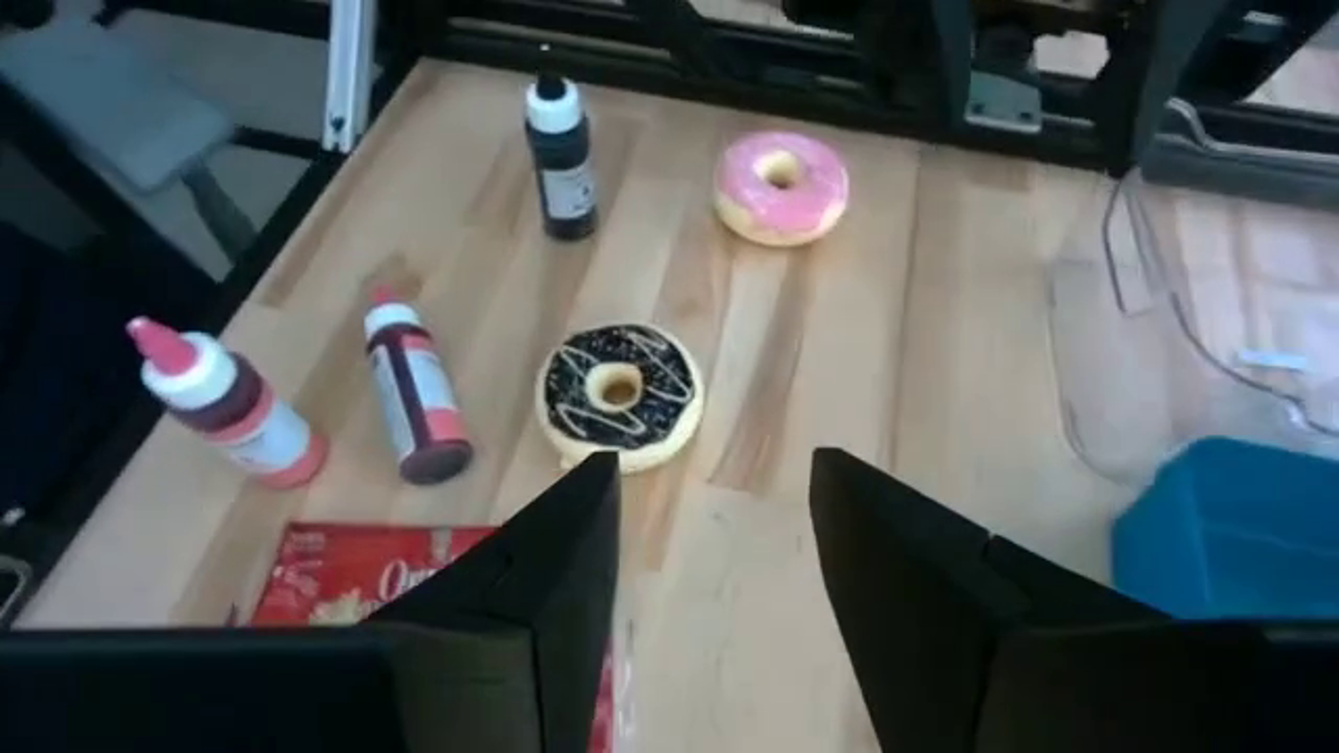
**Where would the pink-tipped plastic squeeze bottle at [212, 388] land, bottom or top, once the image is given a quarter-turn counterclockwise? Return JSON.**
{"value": "bottom"}

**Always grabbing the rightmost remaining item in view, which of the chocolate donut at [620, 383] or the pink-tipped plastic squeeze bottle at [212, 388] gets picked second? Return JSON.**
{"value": "the pink-tipped plastic squeeze bottle"}

